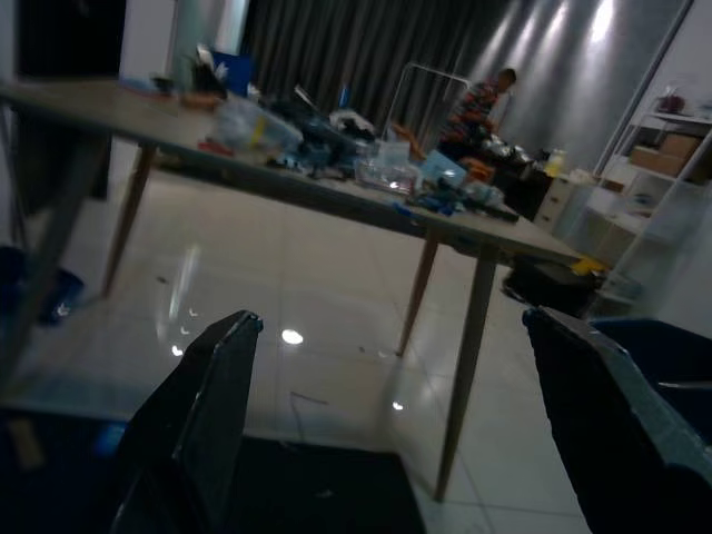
(1) Okay, the spot at pixel [247, 157] versus the spot at pixel [544, 329]: which one's closer to the camera?
[A] the spot at pixel [544, 329]
[B] the spot at pixel [247, 157]
Solution: A
(2) Okay, the spot at pixel [482, 195] versus the spot at pixel [150, 466]: which one's closer to the camera?
[A] the spot at pixel [482, 195]
[B] the spot at pixel [150, 466]
Solution: B
(3) Okay, the spot at pixel [57, 412] versus the spot at pixel [643, 431]: which one's closer to the camera?
[A] the spot at pixel [57, 412]
[B] the spot at pixel [643, 431]
Solution: B
(4) What's the depth to the spot at pixel [253, 334]?
[A] 5 centimeters
[B] 10 centimeters
Solution: B
(5) Tell me how far it is between the spot at pixel [482, 195] and the spot at pixel [150, 466].
[A] 103 centimeters
[B] 47 centimeters
Solution: A
(6) Calculate the distance from the spot at pixel [57, 412] to the spot at pixel [544, 329].
[A] 67 centimeters
[B] 117 centimeters
[C] 39 centimeters
[D] 204 centimeters
Solution: B
(7) Estimate the distance that separates the spot at pixel [247, 157] and the spot at pixel [253, 334].
[A] 75 centimeters
[B] 118 centimeters
Solution: A
